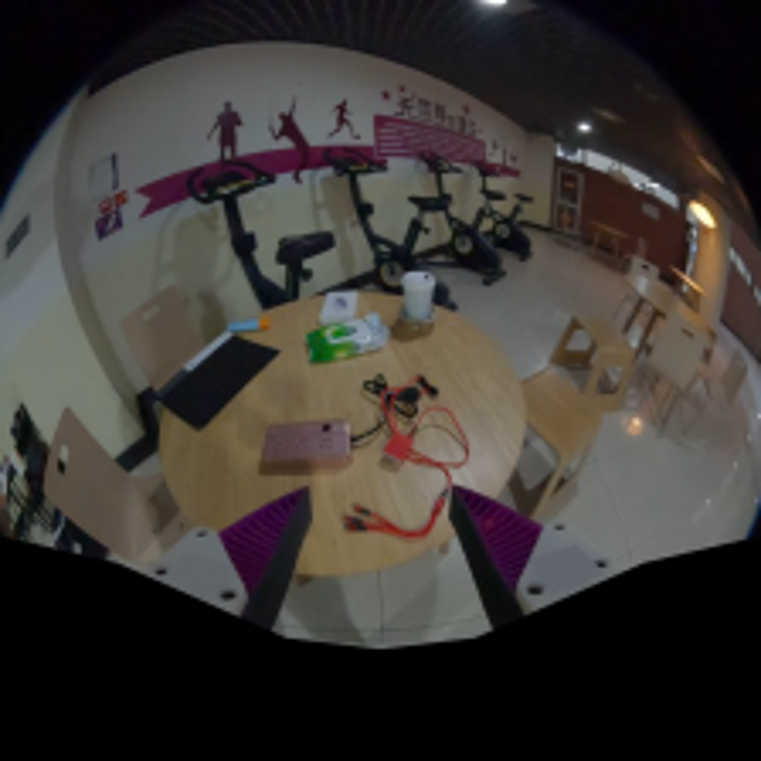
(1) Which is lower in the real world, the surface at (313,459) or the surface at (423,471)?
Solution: The surface at (423,471)
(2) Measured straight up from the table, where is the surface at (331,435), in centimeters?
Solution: Approx. 3.2 cm
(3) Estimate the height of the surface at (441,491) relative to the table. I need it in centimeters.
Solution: Approx. 0.0 cm
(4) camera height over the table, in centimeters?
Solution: Approx. 44.9 cm
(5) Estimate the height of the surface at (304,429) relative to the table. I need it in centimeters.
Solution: Approx. 3.0 cm
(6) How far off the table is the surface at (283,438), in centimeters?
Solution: Approx. 3.0 cm
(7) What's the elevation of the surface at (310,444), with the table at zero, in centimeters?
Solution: Approx. 3.1 cm
